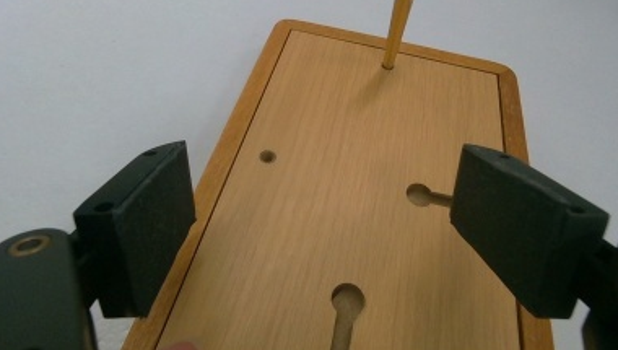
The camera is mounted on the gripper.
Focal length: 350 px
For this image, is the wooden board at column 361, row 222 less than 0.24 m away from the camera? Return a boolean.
true
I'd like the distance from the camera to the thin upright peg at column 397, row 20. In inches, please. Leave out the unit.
5.7
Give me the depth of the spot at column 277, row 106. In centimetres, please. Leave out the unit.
14.7
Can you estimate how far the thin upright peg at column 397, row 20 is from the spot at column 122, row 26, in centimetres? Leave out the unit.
15.3
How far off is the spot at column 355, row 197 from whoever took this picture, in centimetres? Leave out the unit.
12.7
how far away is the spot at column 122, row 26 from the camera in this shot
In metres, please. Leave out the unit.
0.196
